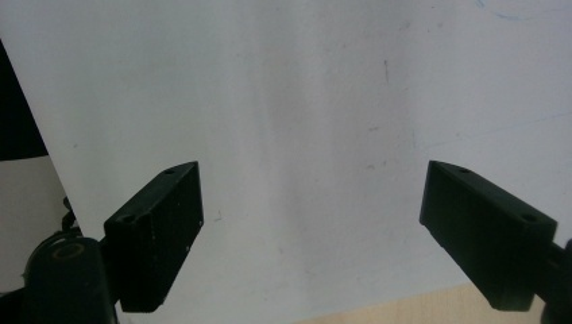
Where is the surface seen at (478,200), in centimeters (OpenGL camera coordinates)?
(5.0, -1.0, -7.6)

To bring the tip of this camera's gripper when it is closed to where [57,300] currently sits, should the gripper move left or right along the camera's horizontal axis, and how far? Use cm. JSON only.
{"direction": "left", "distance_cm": 4.9}

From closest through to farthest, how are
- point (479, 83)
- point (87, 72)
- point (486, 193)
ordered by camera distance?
point (486, 193), point (87, 72), point (479, 83)

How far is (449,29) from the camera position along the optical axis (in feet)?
0.660

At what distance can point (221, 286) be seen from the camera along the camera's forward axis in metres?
0.230

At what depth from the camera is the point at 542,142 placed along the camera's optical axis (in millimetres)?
225

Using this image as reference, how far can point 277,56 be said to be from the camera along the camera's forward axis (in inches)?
7.70

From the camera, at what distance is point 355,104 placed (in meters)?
0.207

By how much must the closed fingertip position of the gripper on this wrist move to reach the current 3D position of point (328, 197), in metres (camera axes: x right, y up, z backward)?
(0.023, -0.020, -0.108)

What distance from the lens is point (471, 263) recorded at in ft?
0.259

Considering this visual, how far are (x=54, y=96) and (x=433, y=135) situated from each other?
0.264 m

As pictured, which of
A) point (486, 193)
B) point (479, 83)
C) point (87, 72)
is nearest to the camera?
point (486, 193)

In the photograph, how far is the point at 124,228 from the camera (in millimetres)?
64

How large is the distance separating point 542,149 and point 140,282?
0.932 ft

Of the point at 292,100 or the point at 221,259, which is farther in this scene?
the point at 221,259

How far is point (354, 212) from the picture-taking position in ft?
0.735

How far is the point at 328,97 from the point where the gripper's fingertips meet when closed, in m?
0.107

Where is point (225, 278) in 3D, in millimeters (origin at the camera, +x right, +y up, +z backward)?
(-47, -92, -229)

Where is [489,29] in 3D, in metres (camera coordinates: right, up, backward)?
(0.142, 0.093, -0.203)

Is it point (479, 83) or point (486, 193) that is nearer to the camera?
point (486, 193)

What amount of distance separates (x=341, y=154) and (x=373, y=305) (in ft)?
0.438

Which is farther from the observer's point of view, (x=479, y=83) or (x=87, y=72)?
(x=479, y=83)

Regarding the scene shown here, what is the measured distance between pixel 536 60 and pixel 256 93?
0.667 ft

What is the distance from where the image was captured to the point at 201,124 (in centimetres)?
20.2

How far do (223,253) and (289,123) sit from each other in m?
0.110

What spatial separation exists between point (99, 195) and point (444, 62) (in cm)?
26.2

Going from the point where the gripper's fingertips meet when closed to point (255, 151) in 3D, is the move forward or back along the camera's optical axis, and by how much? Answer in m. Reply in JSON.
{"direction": "forward", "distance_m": 0.096}
